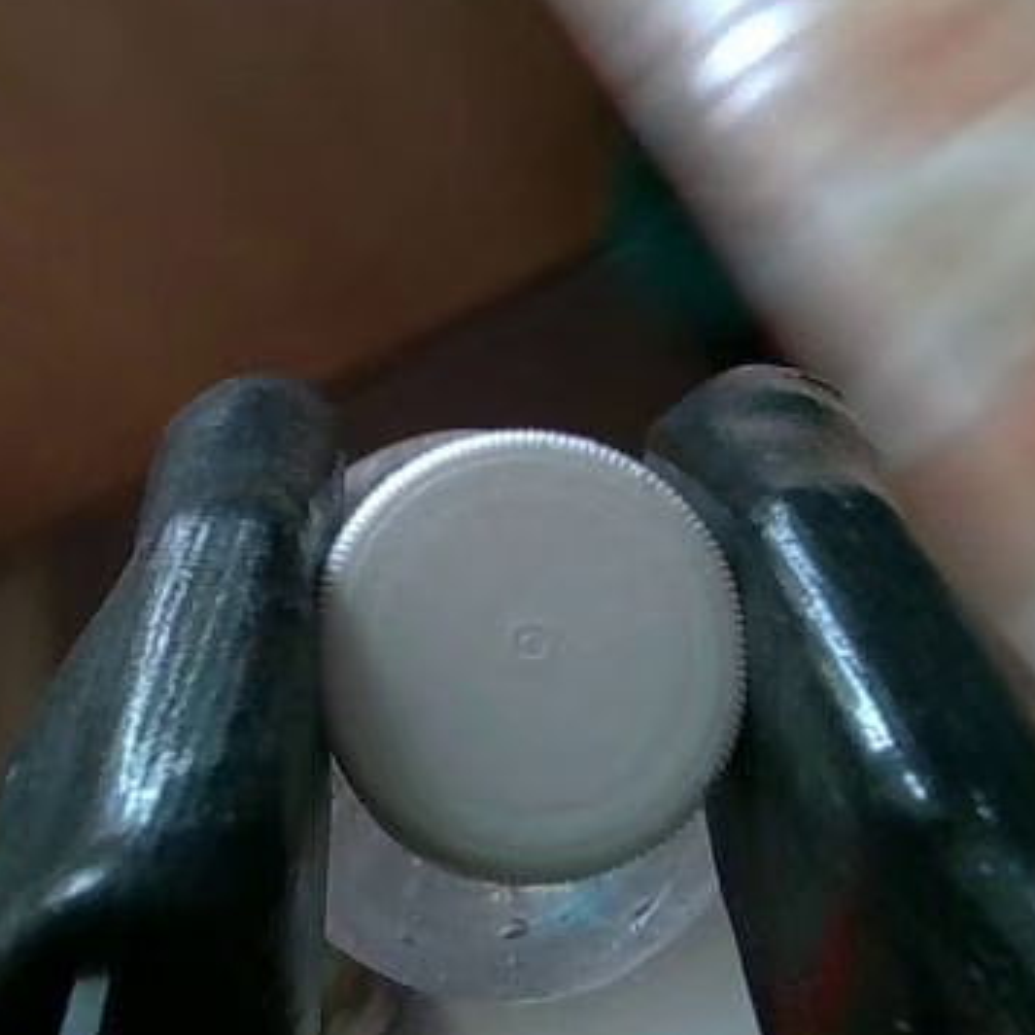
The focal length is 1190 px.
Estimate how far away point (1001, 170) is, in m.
0.26
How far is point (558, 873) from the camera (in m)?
0.07
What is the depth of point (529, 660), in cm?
7.5
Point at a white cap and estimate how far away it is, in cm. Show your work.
Location: (534, 677)
Edges: (533, 432), (533, 879)
Apparent size = 879 − 432 = 447 px
True size ≈ 2.8 cm
Distance from the camera = focal length × true size ÷ apparent size = 1190 × 2.8 ÷ 447 = 7.5 cm
